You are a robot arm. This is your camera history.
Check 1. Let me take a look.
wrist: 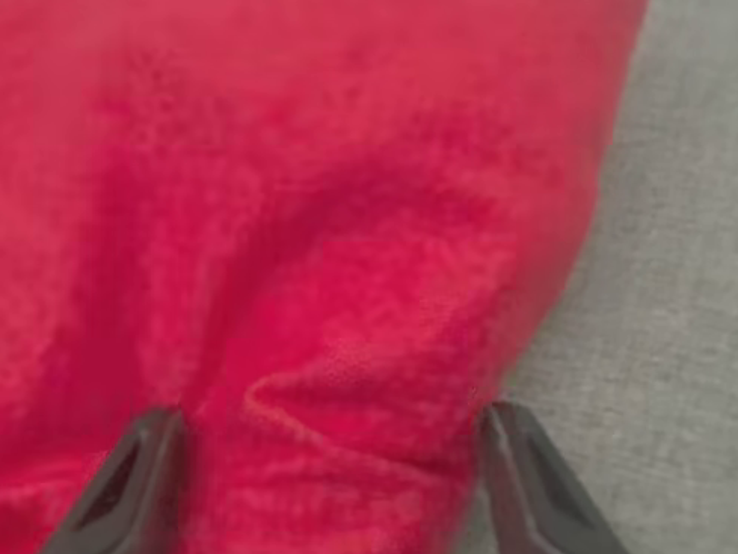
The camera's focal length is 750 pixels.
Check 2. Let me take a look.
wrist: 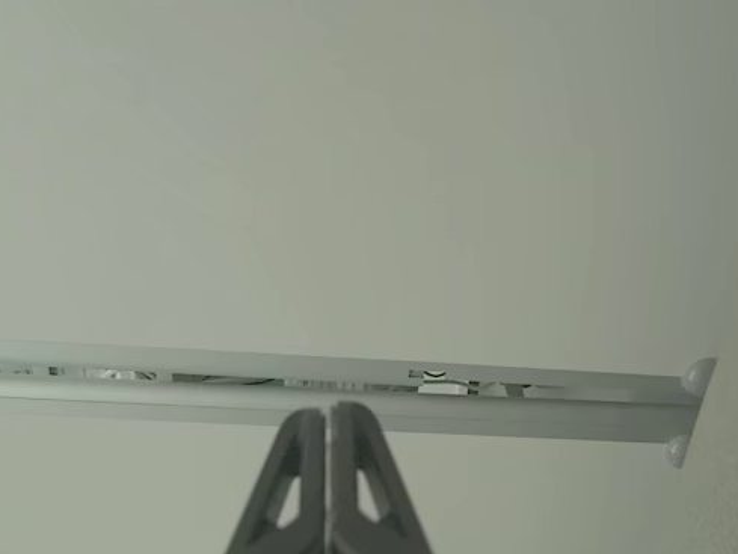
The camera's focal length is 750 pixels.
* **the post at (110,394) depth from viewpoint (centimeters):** 71.5
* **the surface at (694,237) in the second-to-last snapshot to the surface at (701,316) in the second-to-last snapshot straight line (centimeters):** 1.5
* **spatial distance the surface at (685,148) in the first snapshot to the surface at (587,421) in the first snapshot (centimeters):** 5.4
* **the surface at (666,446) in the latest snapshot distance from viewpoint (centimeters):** 72.6
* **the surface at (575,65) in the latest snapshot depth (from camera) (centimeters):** 60.1
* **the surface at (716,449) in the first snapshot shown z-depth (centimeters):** 10.4
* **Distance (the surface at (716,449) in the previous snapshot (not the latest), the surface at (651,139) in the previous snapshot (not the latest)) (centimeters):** 5.8
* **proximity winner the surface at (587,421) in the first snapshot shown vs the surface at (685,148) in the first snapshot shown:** surface at (587,421) in the first snapshot shown
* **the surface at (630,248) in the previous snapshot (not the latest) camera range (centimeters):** 12.6
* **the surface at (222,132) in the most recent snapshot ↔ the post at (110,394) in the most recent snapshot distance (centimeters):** 28.6
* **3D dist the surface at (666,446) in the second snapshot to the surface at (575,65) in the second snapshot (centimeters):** 37.2
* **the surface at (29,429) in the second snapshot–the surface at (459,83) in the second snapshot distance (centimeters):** 53.2
